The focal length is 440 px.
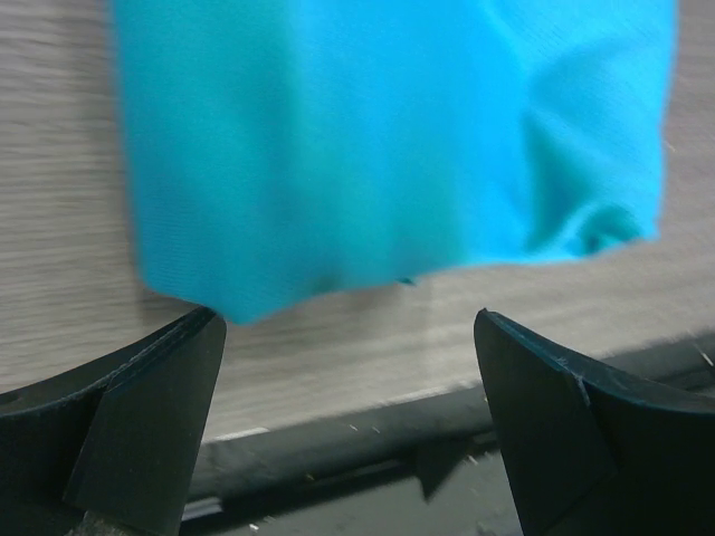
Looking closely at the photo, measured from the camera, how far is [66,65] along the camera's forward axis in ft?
0.410

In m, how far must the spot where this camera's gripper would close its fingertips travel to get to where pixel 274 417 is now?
0.055

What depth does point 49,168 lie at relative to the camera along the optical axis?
129 mm

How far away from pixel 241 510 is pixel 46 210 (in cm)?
13.9

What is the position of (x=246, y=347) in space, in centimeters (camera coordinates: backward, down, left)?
(-16.2, 2.9, 4.2)

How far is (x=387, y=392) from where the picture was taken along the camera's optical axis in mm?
189

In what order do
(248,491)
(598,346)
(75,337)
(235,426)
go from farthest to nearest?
1. (598,346)
2. (248,491)
3. (235,426)
4. (75,337)

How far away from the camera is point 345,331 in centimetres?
17.5

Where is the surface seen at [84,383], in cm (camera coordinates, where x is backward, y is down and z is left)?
(-8.4, 2.2, 5.3)

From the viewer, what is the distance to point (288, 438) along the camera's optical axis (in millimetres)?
190

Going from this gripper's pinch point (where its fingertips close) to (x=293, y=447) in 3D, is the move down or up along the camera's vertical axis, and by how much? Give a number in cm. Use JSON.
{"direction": "down", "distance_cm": 6.0}

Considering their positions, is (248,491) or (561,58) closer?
(561,58)

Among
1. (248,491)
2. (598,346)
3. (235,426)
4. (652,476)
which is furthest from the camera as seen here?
(598,346)

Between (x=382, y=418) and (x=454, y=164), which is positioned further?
(x=382, y=418)

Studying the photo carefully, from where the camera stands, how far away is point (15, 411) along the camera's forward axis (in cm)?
6.5

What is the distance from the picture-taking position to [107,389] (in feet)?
0.269

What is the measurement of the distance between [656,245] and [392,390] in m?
0.161

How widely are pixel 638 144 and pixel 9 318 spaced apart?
21.2 centimetres

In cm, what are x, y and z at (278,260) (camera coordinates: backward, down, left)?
(-11.9, -0.3, 2.2)

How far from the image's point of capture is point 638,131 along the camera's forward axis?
0.487 ft

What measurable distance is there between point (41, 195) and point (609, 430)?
0.156 metres

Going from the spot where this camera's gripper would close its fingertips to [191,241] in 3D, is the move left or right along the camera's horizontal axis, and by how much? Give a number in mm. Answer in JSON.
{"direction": "left", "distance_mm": 41}

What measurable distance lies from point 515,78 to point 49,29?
14.4 centimetres

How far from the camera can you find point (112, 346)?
0.480 ft

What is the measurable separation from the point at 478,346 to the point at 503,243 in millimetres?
36

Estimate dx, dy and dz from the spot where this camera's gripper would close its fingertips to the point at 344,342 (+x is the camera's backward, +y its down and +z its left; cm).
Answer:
(-2.7, 1.1, 0.2)

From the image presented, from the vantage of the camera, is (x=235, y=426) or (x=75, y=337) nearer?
(x=75, y=337)
